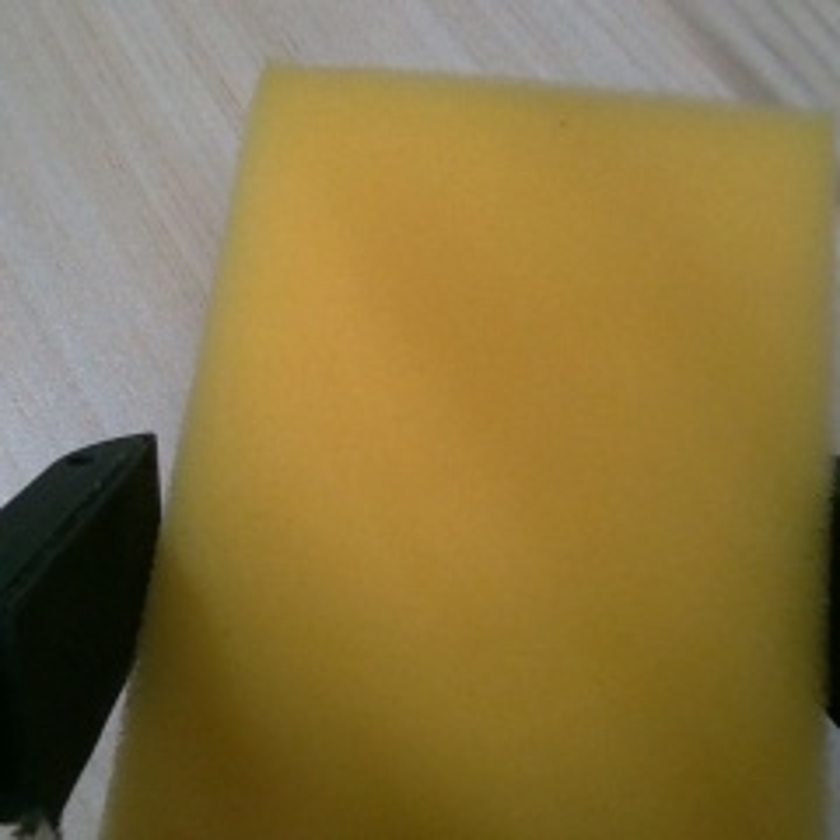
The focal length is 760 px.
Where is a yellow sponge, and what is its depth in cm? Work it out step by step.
Pixel: (484, 638)
Edges: (180, 452), (827, 466)
Span in pixels = sqrt((827 - 180)**2 + (466 - 452)**2) = 647 px
True span ~ 7.2 cm
Distance = focal length * true span / span in pixels = 760 * 7.2 / 647 = 8.5 cm
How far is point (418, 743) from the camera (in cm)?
7.8
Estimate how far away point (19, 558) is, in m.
0.07
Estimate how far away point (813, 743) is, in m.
0.08
